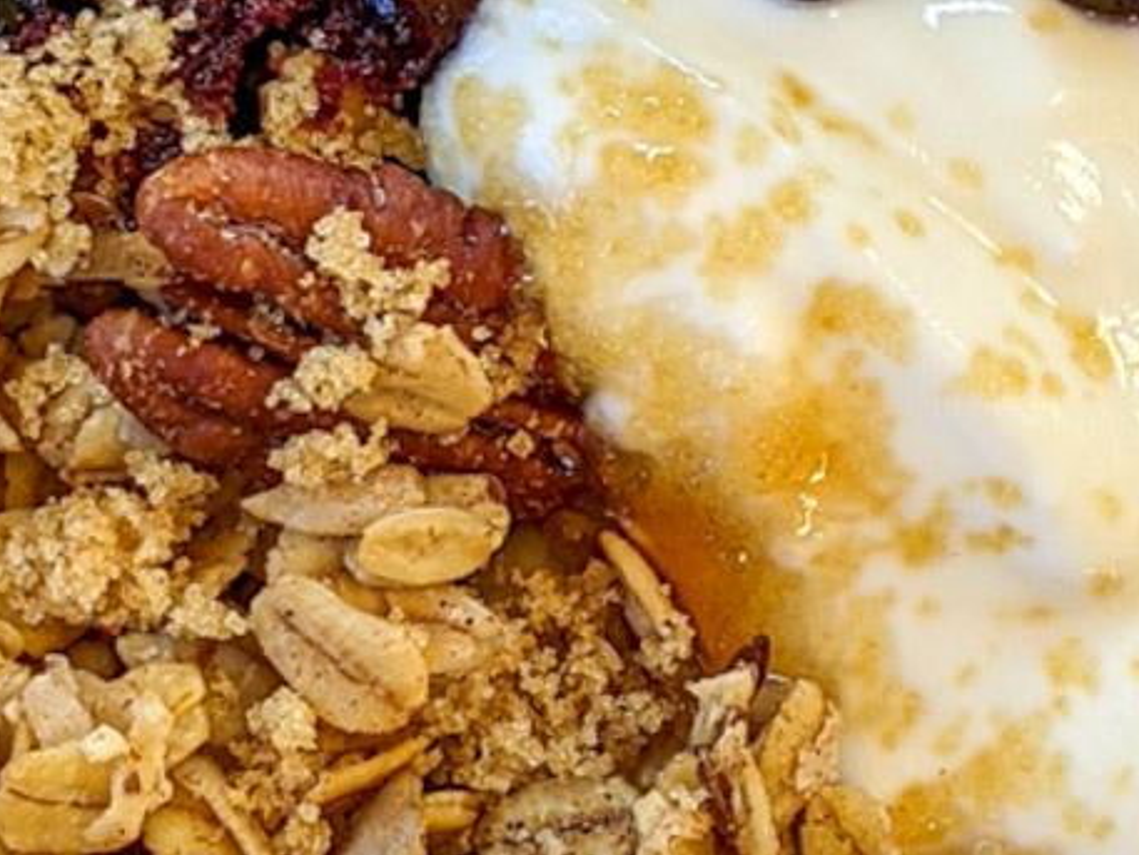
true width of the pecan half seen at (305,302) (inches): 0.7
the pecan half seen at (305,302) distance from viewpoint (inches): 8.7
depth of the yogurt dollop (inches): 9.0
